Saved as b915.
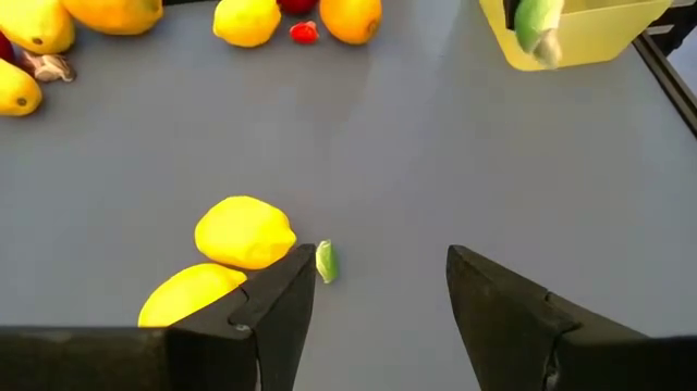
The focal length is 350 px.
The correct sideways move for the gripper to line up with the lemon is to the left.
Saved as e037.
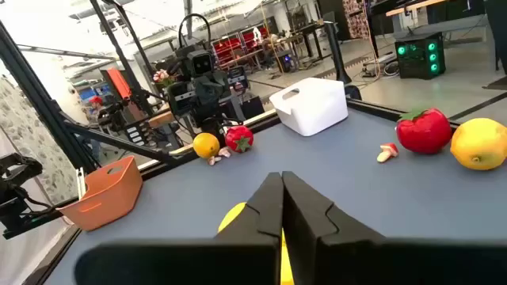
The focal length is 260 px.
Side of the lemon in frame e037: right.
